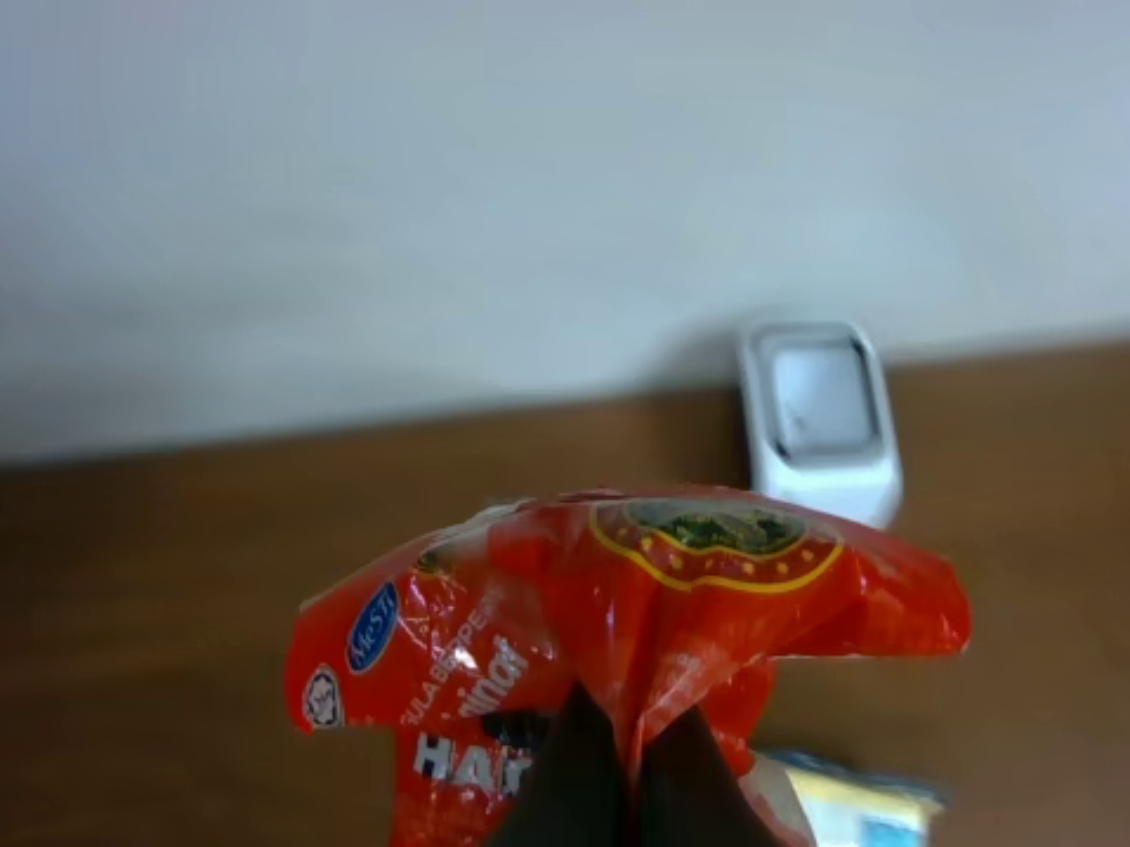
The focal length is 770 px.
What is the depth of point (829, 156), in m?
0.429
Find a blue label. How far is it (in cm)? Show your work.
Location: (380, 612)
Endpoints: (352, 672), (393, 589)
Size in pixels = √((393 − 352)² + (672 − 589)²) = 93 px
True size ≈ 1.4 cm
Depth = focal length × true size / size in pixels = 770 × 1.4 / 93 = 11.6 cm
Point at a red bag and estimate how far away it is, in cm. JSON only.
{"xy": [638, 593], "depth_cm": 8.7}
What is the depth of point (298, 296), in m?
0.436
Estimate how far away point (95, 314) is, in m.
0.417
